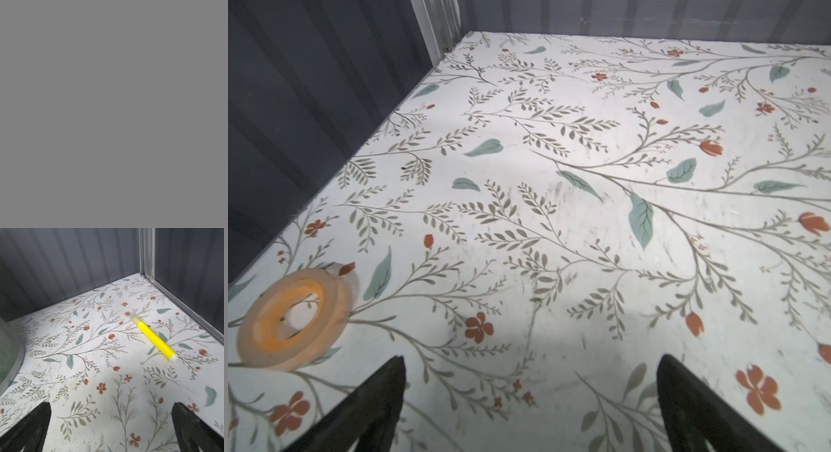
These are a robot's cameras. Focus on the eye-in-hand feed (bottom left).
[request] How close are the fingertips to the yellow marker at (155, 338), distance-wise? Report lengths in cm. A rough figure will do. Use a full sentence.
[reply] The gap between the jaw tips and the yellow marker at (155, 338) is about 16 centimetres.
